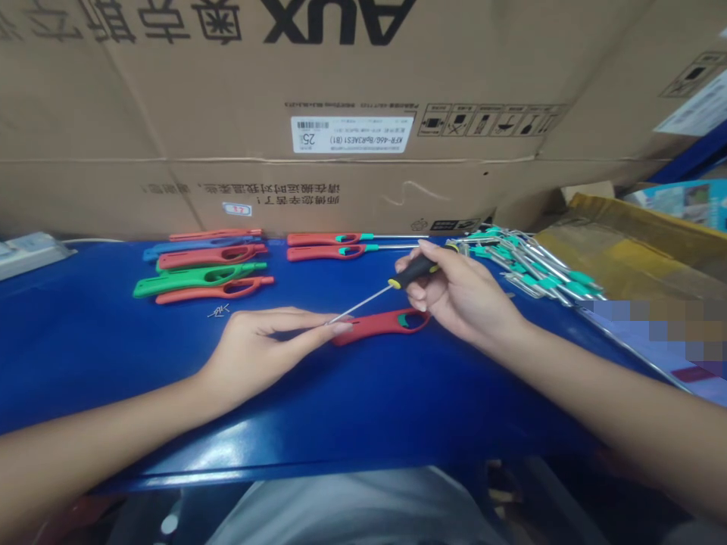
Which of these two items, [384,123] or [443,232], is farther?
[443,232]

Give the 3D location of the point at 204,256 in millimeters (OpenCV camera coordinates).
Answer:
(-233, -31, 323)

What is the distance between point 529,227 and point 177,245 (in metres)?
0.65

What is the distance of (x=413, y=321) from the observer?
1.019ft

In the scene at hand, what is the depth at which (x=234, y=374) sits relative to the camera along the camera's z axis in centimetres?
16.7

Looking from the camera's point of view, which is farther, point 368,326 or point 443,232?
point 443,232

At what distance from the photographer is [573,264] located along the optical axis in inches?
17.83

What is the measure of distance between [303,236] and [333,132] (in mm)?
199

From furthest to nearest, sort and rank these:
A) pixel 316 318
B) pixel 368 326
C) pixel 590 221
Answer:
pixel 590 221
pixel 368 326
pixel 316 318

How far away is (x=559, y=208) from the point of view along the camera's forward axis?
507 millimetres

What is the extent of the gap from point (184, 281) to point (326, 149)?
290 millimetres

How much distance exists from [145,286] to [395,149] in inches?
15.69

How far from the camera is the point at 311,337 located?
0.20 meters

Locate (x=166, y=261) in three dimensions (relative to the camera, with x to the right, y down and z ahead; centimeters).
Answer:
(-28.0, -2.0, 30.6)

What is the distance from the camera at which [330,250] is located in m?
0.40

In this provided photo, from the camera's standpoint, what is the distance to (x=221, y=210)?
364mm

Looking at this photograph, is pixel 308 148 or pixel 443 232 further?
pixel 443 232

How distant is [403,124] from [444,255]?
231 millimetres

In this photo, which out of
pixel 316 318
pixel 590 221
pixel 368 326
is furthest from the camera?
pixel 590 221

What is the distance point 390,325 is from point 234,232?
32.2 centimetres

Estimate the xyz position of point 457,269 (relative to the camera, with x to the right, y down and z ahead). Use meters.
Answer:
(0.077, -0.003, 0.218)

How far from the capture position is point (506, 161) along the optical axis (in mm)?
380

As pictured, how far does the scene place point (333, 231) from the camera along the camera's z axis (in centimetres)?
44.2
